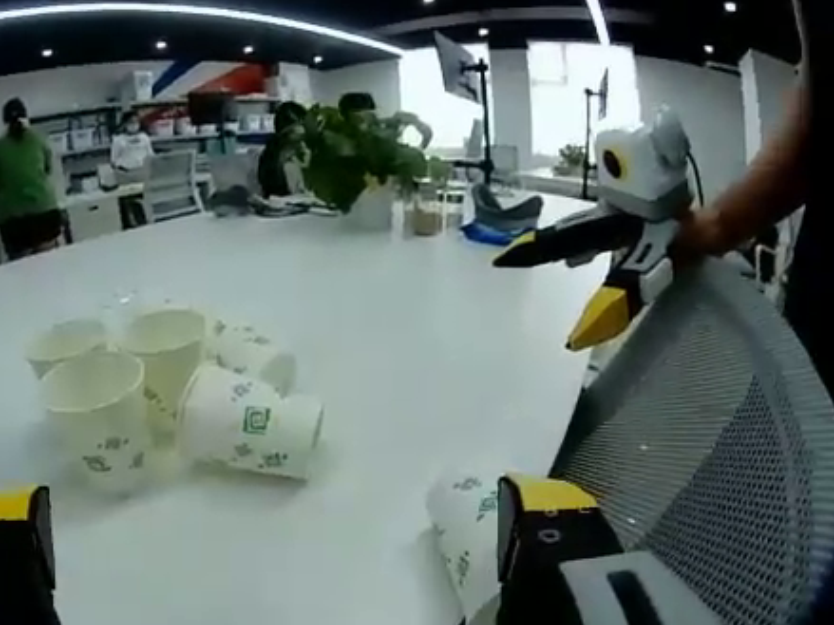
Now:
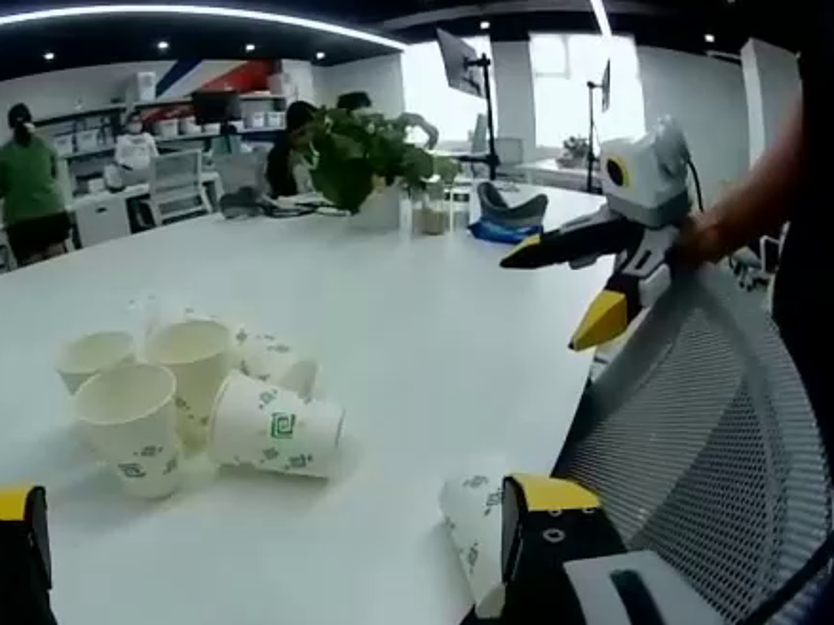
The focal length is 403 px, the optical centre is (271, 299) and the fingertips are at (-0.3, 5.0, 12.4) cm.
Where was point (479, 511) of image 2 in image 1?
[471, 516]
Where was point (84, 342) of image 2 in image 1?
[55, 330]
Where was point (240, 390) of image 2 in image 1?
[212, 381]
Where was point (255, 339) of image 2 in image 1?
[233, 330]
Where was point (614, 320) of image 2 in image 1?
[614, 317]
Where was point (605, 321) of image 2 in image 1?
[604, 319]
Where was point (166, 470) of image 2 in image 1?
[133, 464]
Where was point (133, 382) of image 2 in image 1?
[100, 370]
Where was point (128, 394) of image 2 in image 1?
[94, 382]
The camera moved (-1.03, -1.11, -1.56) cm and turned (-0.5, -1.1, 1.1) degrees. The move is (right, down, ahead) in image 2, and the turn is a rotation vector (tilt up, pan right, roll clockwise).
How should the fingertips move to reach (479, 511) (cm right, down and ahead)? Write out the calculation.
Same point in image 1: (471, 516)
Lens distortion: too large to triangulate
Estimated depth ≈ 17.3 cm
Right of the camera ≈ 11.1 cm
Down from the camera ≈ 11.3 cm
Offset = (right, down, depth) - fingertips = (11.1, 11.3, 17.3) - (-0.3, 5.0, 12.4) = (11.4, 6.3, 4.9) cm
Would the fingertips close on that exact spot? no
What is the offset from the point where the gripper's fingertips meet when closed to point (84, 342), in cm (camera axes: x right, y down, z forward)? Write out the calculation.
Same point in image 1: (55, 330)
Lens distortion: too large to triangulate
Estimated depth ≈ 32.7 cm
Right of the camera ≈ -16.5 cm
Down from the camera ≈ 3.8 cm
Offset = (right, down, depth) - fingertips = (-16.5, 3.8, 32.7) - (-0.3, 5.0, 12.4) = (-16.2, -1.2, 20.3) cm
Would the fingertips close on that exact spot? no
